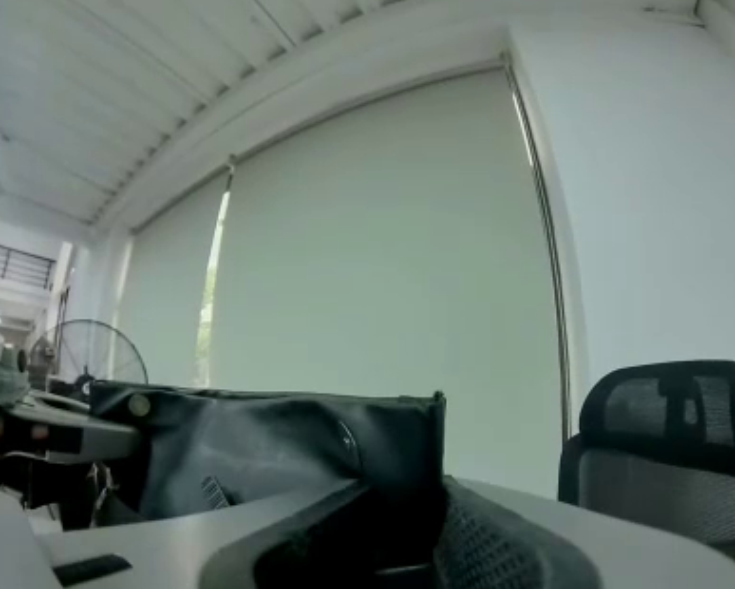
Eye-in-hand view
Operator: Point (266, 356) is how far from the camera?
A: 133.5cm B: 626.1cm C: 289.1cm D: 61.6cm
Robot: A
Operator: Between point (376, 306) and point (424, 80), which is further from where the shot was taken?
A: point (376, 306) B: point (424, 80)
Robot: B
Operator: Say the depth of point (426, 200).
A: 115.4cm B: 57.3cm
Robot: A
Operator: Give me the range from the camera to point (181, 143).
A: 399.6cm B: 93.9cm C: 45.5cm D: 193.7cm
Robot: D
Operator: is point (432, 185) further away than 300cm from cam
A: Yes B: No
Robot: B
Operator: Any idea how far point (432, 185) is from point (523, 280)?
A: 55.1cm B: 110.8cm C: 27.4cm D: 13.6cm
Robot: A
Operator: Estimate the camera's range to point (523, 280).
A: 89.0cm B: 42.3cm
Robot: A
